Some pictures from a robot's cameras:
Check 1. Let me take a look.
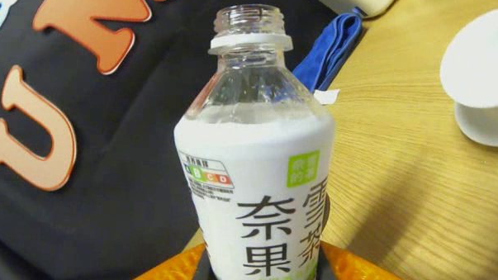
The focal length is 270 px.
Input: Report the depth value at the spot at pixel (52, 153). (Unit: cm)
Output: 52.4
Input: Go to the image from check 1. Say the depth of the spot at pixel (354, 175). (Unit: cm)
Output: 23.9
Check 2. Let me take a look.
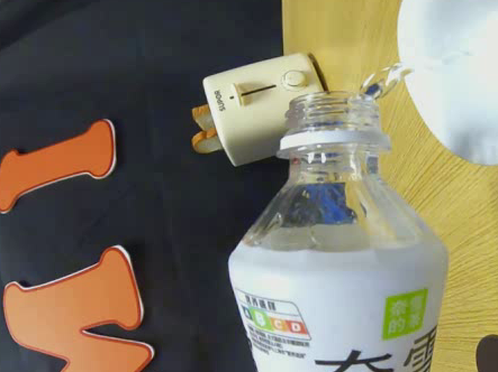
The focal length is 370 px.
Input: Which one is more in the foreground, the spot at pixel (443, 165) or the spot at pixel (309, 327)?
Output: spot at pixel (309, 327)
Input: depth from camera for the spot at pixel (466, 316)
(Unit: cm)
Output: 25.6
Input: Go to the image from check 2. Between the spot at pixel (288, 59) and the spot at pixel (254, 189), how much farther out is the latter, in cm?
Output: 14.8
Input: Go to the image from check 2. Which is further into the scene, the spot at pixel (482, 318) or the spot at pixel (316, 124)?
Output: spot at pixel (482, 318)
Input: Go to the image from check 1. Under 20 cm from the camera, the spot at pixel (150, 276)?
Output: Yes
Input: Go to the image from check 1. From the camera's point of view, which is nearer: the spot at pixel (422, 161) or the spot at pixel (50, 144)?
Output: spot at pixel (422, 161)
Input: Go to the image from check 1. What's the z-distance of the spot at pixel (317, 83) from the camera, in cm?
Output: 44.3
